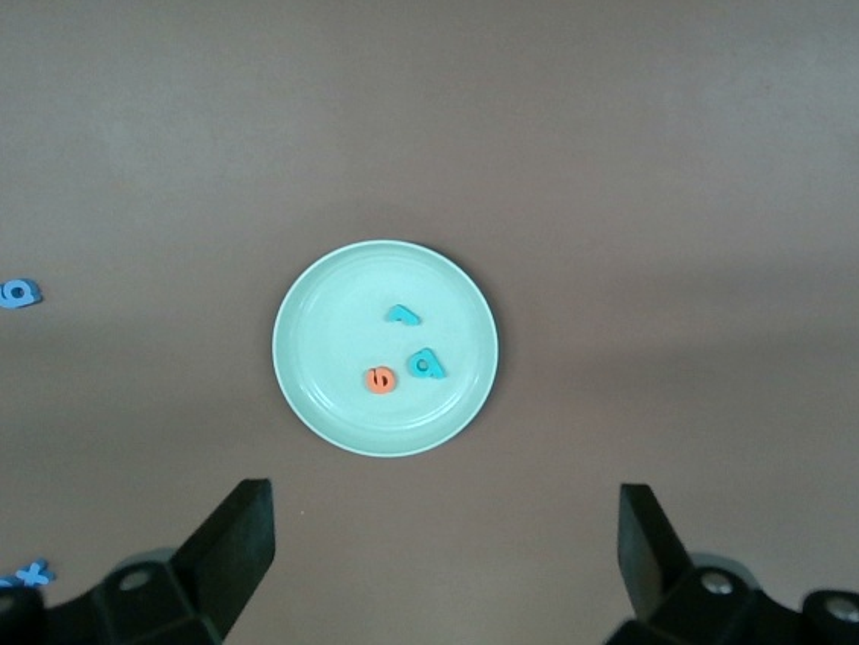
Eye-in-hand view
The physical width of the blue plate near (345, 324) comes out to 0.200 m.
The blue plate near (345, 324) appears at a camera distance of 0.539 m.
